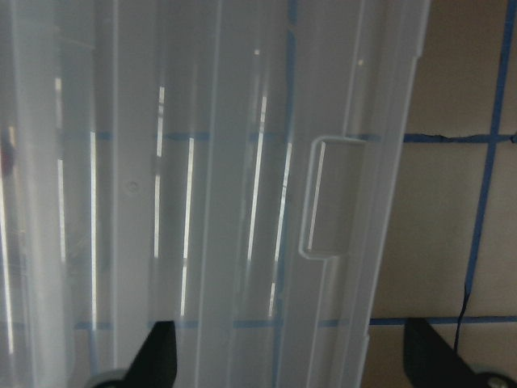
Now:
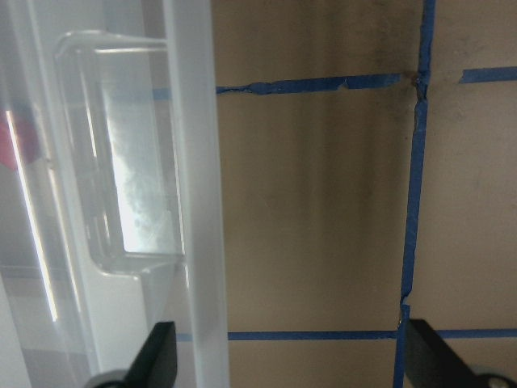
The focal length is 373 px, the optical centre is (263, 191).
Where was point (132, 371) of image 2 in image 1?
on the gripper
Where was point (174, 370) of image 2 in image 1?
on the gripper
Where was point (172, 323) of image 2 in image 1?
on the gripper
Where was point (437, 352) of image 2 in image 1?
on the gripper
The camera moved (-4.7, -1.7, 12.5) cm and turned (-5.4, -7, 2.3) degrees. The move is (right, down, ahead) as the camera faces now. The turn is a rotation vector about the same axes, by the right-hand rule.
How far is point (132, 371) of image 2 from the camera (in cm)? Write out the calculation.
Match in image 1: it moves with the camera, so can't triangulate
Depth ≈ 11.1 cm
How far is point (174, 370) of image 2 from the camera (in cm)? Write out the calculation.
Match in image 1: it moves with the camera, so can't triangulate
Depth ≈ 14.4 cm
